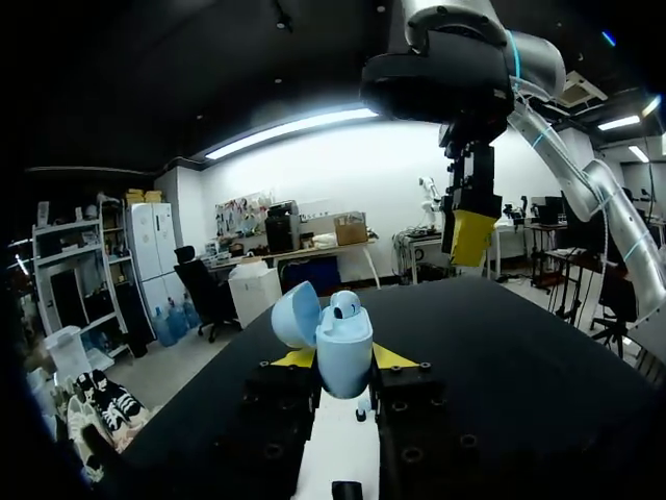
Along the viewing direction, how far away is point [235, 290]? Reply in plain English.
The distance from the camera to point [235, 290] comes out to 210 centimetres.
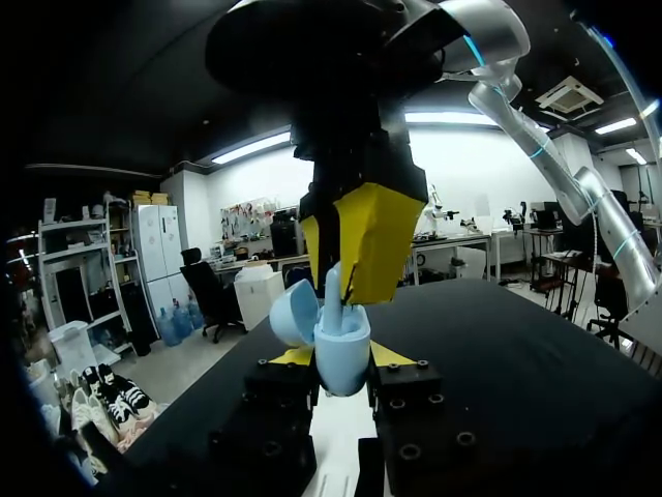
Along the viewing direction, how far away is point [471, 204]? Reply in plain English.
The distance from the camera to point [471, 204] comes out to 272 centimetres.
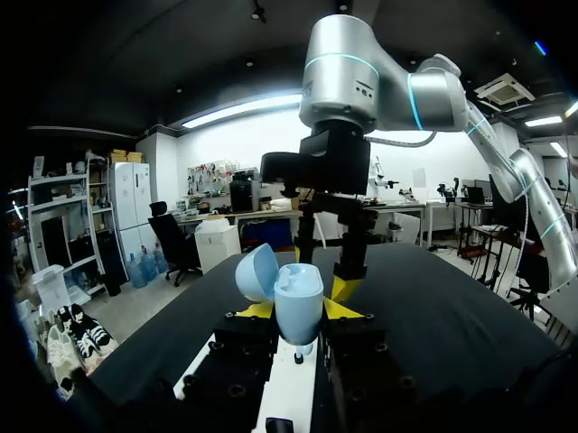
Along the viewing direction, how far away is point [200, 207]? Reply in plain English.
The distance from the camera to point [200, 207] comes out to 311 centimetres.
